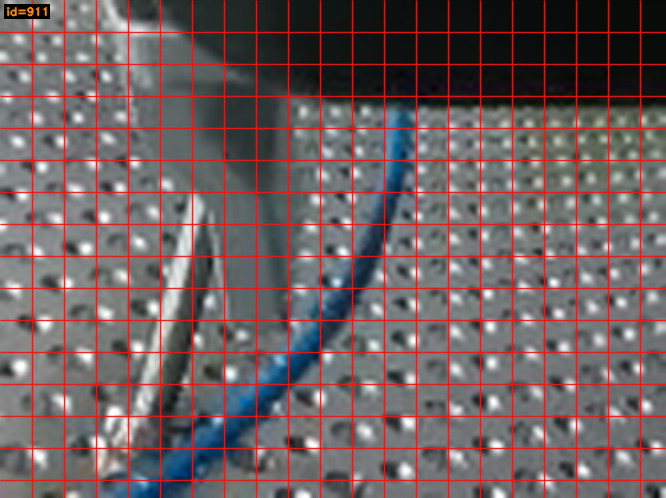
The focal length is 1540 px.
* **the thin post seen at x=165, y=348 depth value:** 290 mm.
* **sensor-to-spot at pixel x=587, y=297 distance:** 424 mm.
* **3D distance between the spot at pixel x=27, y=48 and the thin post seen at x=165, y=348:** 214 mm.
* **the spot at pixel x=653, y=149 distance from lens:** 571 mm.
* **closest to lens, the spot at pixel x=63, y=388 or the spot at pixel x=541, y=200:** The spot at pixel x=63, y=388.
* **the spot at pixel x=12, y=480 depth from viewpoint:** 277 mm.
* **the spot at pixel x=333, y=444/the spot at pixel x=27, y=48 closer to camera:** The spot at pixel x=333, y=444.
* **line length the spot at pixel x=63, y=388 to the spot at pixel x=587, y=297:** 169 mm.
